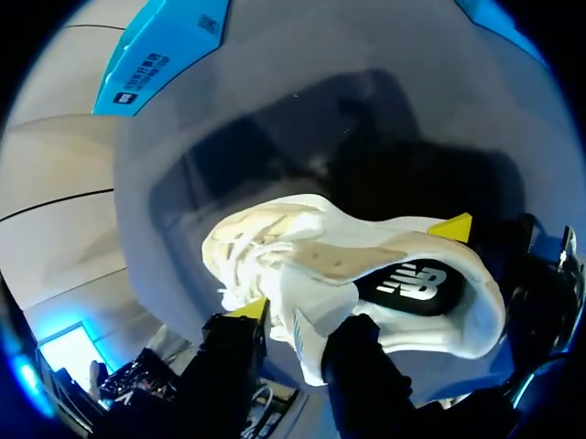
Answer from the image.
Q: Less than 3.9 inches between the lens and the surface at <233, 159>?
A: No
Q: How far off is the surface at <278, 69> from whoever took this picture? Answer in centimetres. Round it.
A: 18 centimetres
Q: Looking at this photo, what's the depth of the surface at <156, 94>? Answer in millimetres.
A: 286 millimetres
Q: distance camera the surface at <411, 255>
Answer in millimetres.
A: 91 millimetres
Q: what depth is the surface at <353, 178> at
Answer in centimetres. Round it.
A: 18 centimetres
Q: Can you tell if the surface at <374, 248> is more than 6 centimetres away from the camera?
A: Yes
